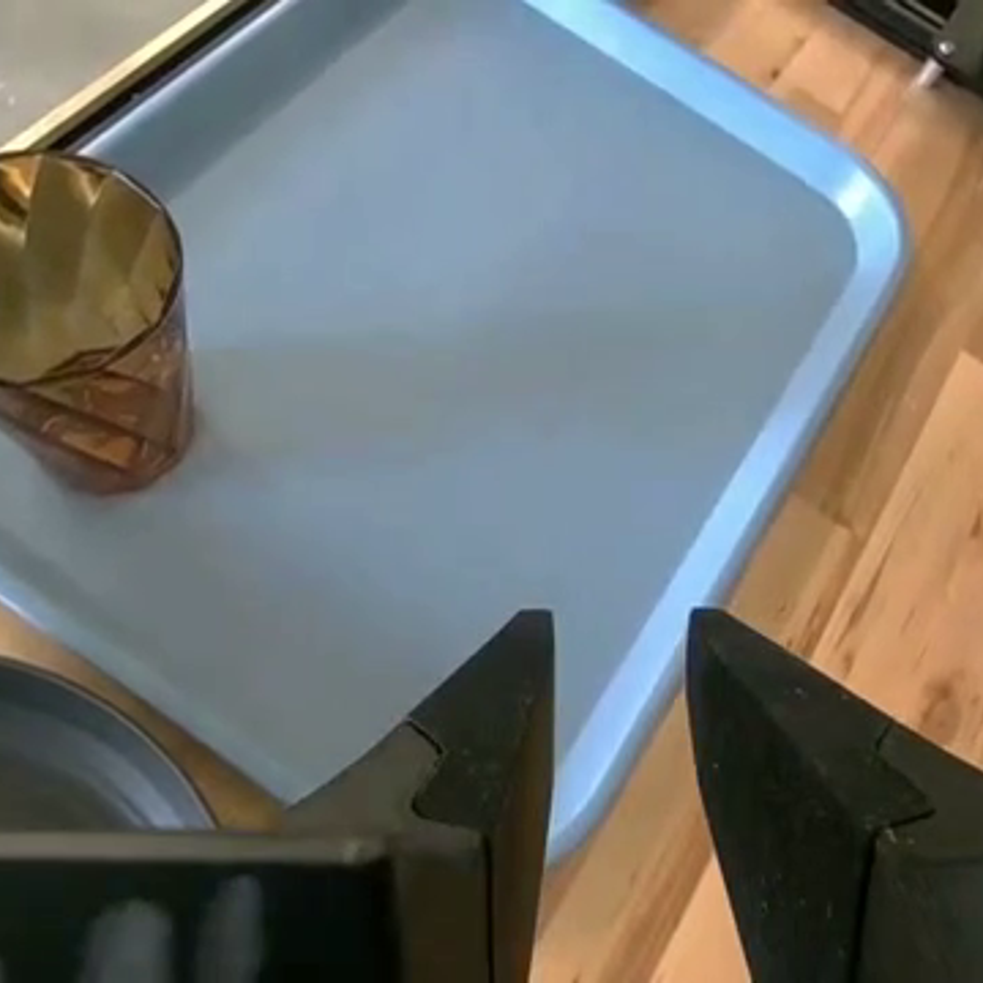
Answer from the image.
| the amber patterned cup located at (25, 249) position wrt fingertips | 19.4 cm left / 3.3 cm up / 22.0 cm forward |
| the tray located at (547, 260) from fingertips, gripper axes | 1.3 cm left / 1.5 cm up / 37.6 cm forward |
